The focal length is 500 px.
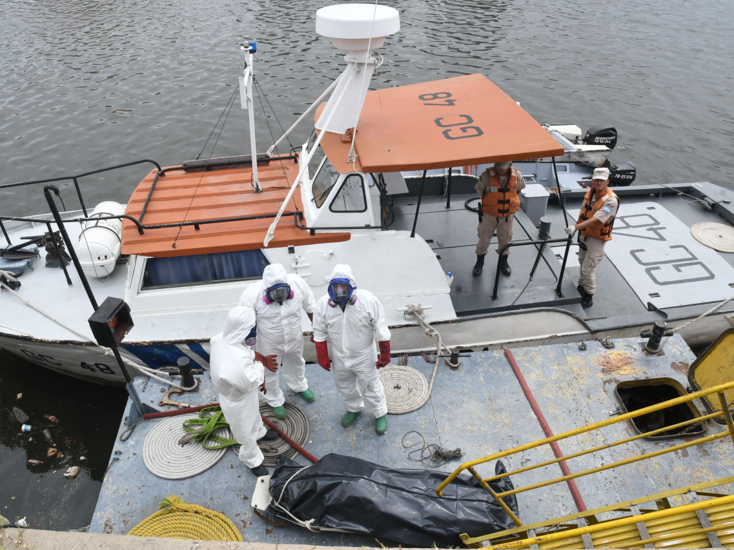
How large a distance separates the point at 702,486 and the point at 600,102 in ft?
45.8

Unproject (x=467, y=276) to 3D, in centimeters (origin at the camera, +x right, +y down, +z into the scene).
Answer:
(126, 2, 631)

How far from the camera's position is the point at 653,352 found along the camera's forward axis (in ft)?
17.0

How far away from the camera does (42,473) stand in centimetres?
575

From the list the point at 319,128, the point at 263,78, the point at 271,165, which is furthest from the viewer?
the point at 263,78

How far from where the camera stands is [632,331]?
19.5 ft

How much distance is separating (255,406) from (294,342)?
0.72 meters

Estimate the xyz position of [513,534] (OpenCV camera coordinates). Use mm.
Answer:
(1001, 1776, 3431)

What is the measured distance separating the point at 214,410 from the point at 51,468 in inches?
109

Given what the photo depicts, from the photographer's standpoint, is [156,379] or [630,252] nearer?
[156,379]

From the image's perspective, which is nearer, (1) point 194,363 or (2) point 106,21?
(1) point 194,363

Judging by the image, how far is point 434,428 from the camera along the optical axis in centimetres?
455

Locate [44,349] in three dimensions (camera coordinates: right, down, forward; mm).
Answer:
(-3763, 875, 5704)

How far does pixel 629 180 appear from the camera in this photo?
382 inches

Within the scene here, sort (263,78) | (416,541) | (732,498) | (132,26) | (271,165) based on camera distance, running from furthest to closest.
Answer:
(132,26)
(263,78)
(271,165)
(416,541)
(732,498)

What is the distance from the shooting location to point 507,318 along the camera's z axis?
5824 mm

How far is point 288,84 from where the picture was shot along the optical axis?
49.2ft

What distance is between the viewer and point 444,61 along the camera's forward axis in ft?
53.4

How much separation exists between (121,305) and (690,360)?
5.48 m

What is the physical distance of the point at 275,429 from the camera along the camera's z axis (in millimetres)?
4428

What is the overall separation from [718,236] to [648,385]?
3476 mm

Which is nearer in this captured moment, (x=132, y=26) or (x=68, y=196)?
(x=68, y=196)

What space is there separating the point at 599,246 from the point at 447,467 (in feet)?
10.8
